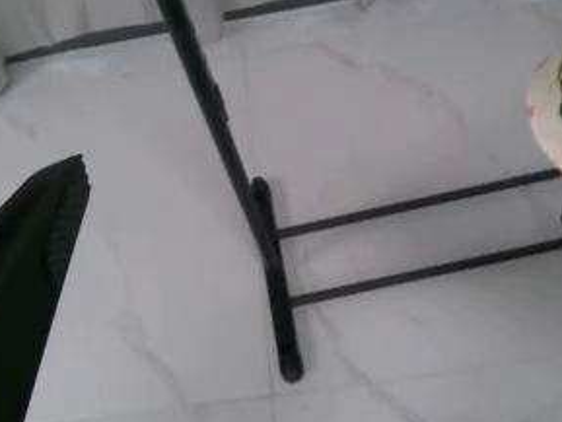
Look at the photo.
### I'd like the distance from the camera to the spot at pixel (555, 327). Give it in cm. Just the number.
105.6

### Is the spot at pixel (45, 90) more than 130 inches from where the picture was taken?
No.

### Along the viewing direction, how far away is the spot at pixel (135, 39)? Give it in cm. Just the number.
150.9

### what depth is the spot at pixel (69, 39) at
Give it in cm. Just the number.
151.0

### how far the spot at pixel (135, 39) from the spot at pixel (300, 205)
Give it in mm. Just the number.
623

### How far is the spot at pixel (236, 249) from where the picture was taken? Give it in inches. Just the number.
47.8

